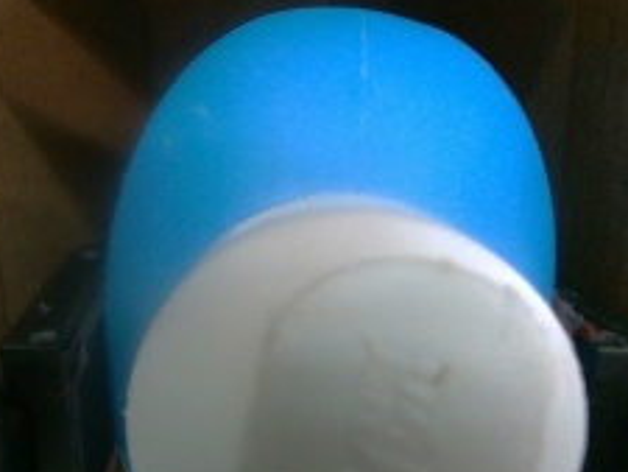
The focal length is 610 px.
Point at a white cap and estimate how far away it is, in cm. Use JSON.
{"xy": [358, 403], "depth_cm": 5.8}
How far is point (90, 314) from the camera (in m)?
0.081
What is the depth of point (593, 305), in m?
0.085
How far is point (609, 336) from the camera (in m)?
0.077
